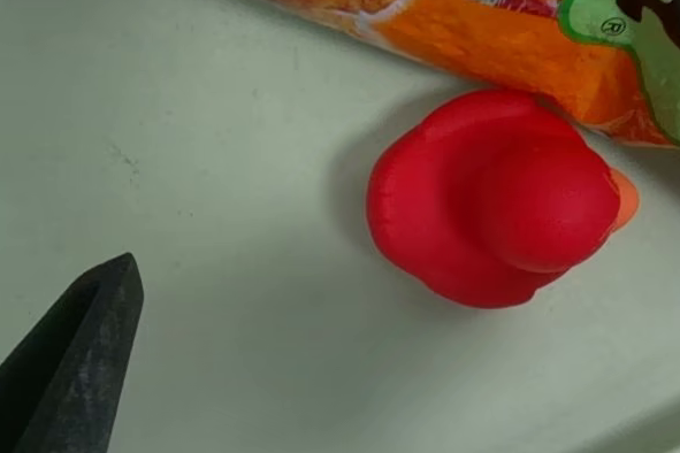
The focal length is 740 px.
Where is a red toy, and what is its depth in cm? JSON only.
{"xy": [495, 200], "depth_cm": 14.2}
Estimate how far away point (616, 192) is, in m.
0.137
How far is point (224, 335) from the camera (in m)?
0.183
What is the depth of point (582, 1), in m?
0.125
